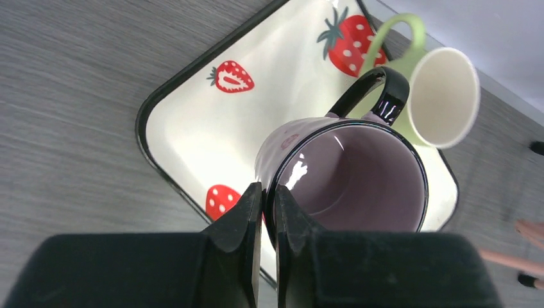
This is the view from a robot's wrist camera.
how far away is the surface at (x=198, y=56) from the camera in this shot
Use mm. about 256 mm
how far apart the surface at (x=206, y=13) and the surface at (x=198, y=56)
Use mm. about 39 mm
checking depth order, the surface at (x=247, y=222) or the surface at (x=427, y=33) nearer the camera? the surface at (x=247, y=222)
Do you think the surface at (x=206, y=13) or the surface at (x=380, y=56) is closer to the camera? the surface at (x=206, y=13)
